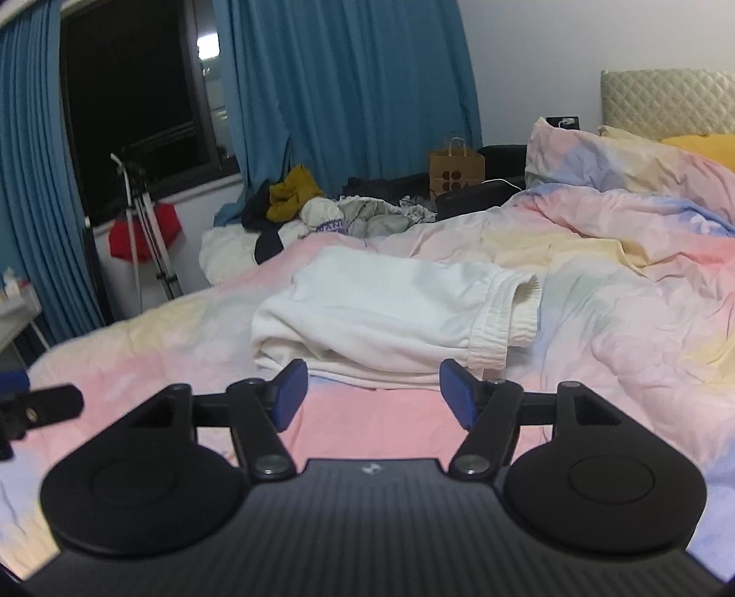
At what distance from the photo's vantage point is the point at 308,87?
143.9 cm

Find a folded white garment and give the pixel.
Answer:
(381, 312)

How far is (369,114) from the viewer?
1.58m

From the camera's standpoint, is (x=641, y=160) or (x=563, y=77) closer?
(x=641, y=160)

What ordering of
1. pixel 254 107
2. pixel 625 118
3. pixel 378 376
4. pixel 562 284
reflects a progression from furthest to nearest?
pixel 254 107, pixel 625 118, pixel 562 284, pixel 378 376

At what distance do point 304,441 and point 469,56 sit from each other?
2.15 m

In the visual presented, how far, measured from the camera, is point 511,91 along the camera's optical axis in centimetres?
158.5

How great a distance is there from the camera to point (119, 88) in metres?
1.31

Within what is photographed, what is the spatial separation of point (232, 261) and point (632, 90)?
176.6cm

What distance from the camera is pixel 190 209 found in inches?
61.62

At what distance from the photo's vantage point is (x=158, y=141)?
5.022 feet

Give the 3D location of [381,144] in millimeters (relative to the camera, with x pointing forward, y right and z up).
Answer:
(1669, 35, 762)

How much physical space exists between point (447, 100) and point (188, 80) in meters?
1.49

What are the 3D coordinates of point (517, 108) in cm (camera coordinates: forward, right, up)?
(160.3, 79.7, 102.1)

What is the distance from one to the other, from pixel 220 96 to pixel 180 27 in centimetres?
57.8

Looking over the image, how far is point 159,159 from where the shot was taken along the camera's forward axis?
1569 millimetres

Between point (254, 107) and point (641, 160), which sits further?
point (254, 107)

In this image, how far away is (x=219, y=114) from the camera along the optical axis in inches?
63.05
